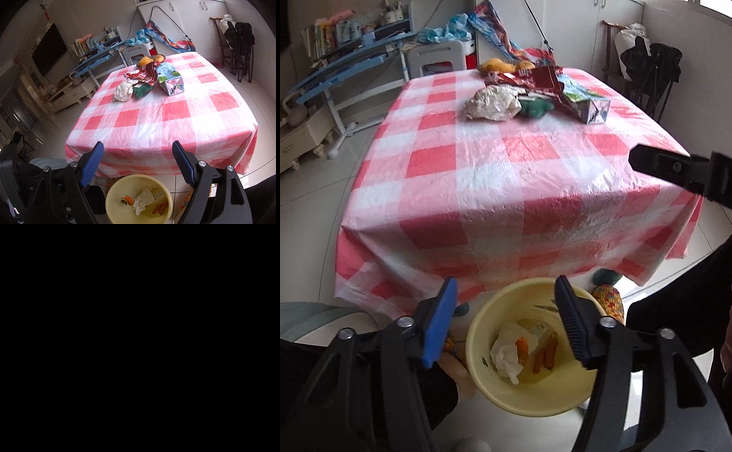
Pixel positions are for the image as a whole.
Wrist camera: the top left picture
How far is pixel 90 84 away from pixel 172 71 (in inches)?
64.45

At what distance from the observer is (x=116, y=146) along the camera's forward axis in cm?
20.1

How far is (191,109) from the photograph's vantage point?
19.5cm

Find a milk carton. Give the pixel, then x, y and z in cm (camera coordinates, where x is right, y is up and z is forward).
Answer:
(171, 79), at (7.5, 8.2, 22.4)

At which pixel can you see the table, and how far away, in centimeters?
(172, 110), 21.4 centimeters

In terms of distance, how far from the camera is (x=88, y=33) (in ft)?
3.800

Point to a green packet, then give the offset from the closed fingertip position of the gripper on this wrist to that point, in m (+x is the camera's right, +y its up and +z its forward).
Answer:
(142,90), offset (0.011, 0.102, 0.145)

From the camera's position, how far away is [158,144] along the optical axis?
0.172 metres

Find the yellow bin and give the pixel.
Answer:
[110,208]

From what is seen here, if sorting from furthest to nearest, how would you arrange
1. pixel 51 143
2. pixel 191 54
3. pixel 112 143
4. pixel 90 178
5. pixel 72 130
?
pixel 51 143 → pixel 191 54 → pixel 72 130 → pixel 112 143 → pixel 90 178

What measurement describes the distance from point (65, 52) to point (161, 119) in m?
2.185

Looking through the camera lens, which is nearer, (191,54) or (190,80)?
(190,80)

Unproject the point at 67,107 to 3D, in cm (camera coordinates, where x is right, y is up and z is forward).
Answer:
(-157.4, 17.8, 198.3)

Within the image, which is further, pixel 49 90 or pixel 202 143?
pixel 49 90

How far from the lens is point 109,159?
0.869 ft

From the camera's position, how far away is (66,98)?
5.575 feet

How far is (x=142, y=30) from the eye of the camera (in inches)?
36.16

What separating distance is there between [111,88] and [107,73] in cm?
118.4

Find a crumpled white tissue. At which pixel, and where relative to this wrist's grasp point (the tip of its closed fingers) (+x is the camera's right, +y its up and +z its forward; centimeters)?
(143, 201), offset (2.4, -36.2, 24.1)

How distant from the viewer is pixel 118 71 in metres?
0.570

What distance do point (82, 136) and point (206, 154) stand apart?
11.96 inches

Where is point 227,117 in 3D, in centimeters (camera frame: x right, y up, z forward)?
(16.3, -0.3, 14.2)

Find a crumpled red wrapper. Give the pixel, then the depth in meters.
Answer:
(143, 74), 0.322 meters
